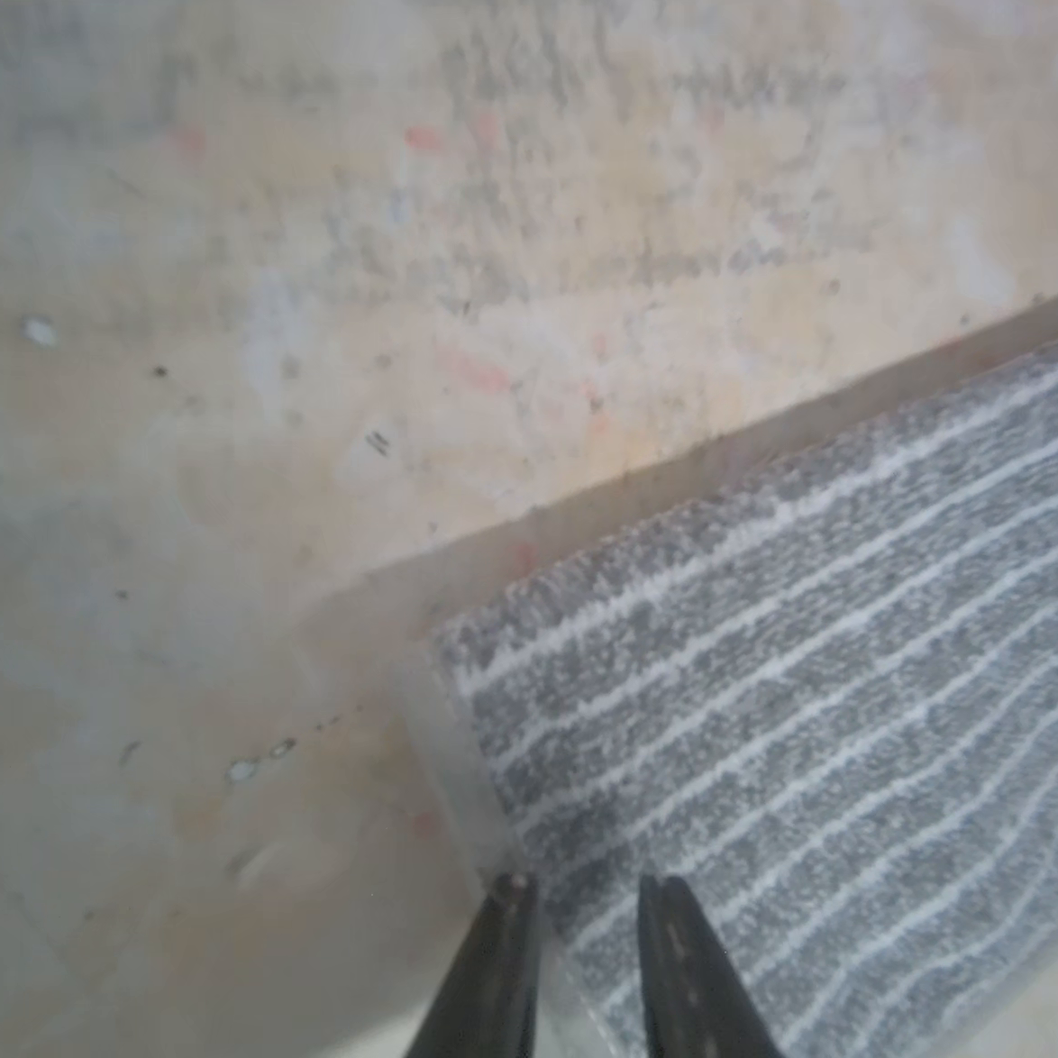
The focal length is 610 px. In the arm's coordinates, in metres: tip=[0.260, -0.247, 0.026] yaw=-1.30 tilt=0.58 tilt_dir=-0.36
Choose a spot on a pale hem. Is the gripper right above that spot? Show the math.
Pale hem: at (463, 798)
Where the gripper would land: (548, 855)
Error right in the image ≈ -0.014 m
Error up in the image ≈ 0.010 m
Image right, in the arm's axes = (cos(yaw), sin(yaw)) = (cos(-1.30), sin(-1.30)) = (0.267, -0.964)
Image up, in the arm's axes = (-sin(yaw), cos(yaw)) = (0.964, 0.267)
Move = error right · image right + error up · image up = -0.014 · (0.267, -0.964) + 0.010 · (0.964, 0.267) = (0.006, 0.016) m
New position = tip + move = (0.260, -0.247) + (0.006, 0.016) = (0.266, -0.231) m
Distance to move = √(0.006² + 0.016²) = 0.017 m
Lined up (within 0.02 m)? 0.017 < 0.02, so yes
